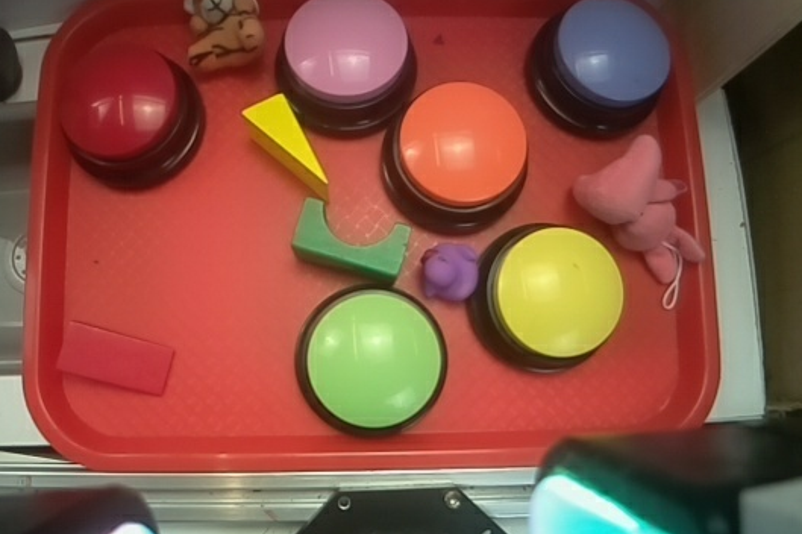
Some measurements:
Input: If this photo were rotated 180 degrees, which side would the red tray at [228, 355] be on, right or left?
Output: right
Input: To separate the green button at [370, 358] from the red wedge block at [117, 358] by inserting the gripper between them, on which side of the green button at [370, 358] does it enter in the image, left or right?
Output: left
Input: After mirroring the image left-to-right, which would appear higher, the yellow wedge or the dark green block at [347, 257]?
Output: the yellow wedge
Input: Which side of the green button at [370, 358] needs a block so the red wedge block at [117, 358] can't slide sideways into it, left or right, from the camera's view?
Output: left
